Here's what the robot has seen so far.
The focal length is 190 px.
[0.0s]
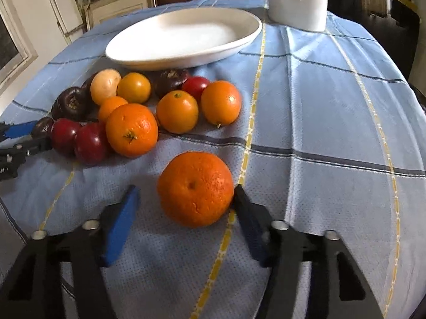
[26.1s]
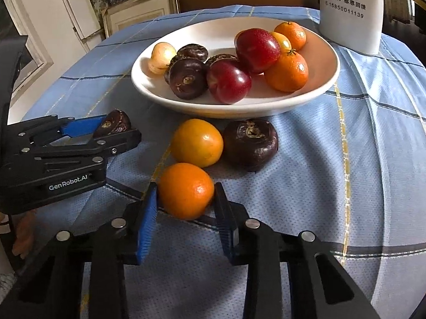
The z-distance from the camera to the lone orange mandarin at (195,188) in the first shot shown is 9.7cm.
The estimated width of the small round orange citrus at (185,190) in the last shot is 3.4cm.
